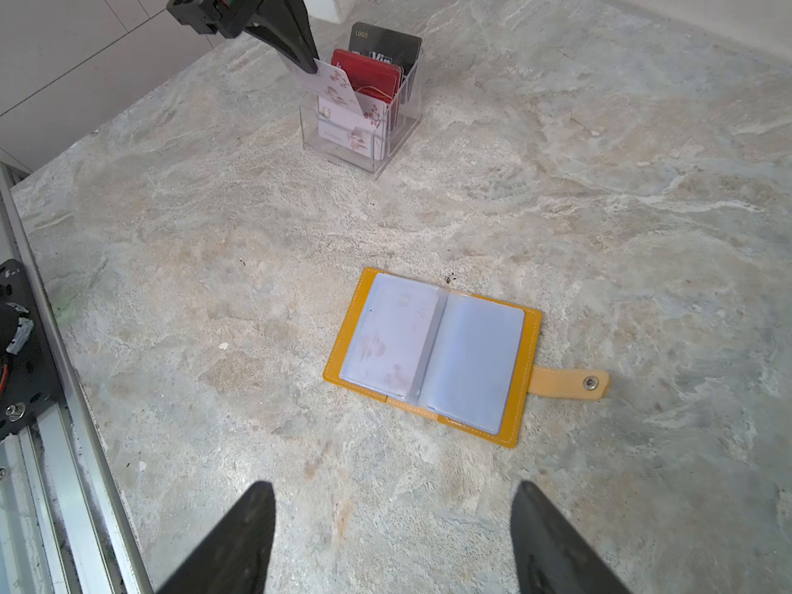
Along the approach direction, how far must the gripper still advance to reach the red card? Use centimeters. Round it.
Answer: Roughly 38cm ahead of the tips.
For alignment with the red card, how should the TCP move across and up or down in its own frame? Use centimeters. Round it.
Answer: You'd go 0cm to the left and 9cm up.
